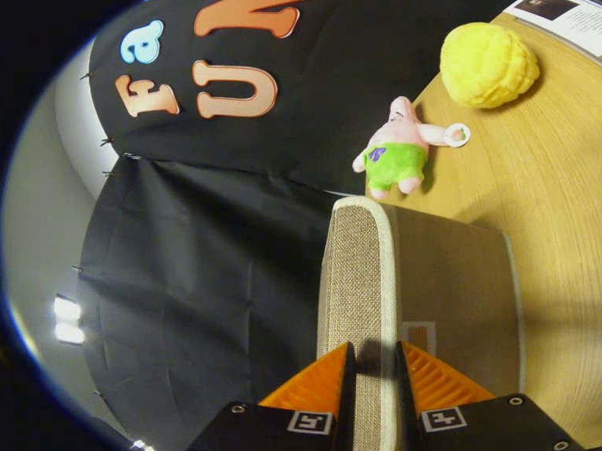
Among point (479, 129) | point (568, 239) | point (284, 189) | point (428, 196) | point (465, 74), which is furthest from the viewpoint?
point (284, 189)

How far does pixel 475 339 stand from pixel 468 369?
3.0 centimetres

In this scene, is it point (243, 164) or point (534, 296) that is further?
point (243, 164)

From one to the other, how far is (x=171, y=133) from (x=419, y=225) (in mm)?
1168

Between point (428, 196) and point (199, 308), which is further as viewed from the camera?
point (199, 308)

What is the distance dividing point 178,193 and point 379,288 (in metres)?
1.174

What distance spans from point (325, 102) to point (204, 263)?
83.9 cm

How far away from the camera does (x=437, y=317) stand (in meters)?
0.147

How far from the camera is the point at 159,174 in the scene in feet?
3.729

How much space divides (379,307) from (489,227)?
0.217 meters

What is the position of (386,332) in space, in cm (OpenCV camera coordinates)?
(4.7, 7.2, 13.2)

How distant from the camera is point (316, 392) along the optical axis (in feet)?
0.286

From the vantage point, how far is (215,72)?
2.187ft

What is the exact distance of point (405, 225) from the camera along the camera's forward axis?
175 millimetres

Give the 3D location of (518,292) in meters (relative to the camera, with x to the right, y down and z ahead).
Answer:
(0.213, 0.079, 0.180)

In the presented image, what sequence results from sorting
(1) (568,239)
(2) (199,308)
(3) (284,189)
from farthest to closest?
(3) (284,189) > (2) (199,308) > (1) (568,239)

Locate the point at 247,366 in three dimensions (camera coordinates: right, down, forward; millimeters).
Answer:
(-263, 636, 886)

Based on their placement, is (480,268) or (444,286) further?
(480,268)

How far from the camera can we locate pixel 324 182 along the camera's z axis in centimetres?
119.5

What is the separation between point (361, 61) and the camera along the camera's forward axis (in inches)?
21.75

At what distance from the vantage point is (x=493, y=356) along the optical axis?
0.140 meters

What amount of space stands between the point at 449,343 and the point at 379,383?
0.213 feet

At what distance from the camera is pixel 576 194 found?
0.423 feet
